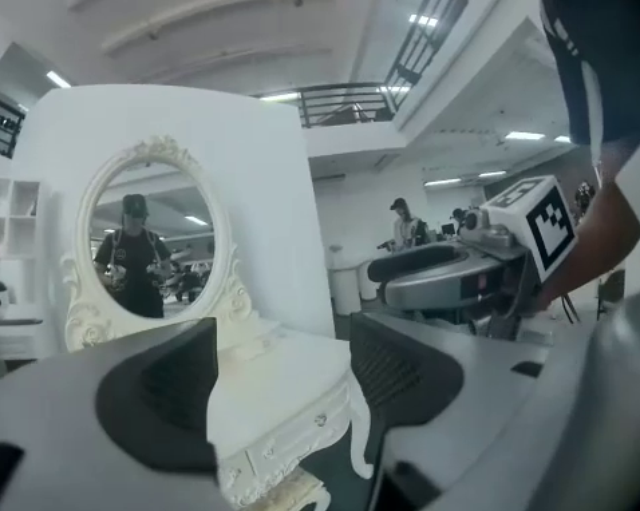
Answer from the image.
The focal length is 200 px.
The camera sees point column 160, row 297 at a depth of two feet.
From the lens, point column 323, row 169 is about ten feet away.
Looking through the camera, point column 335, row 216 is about twelve feet away.
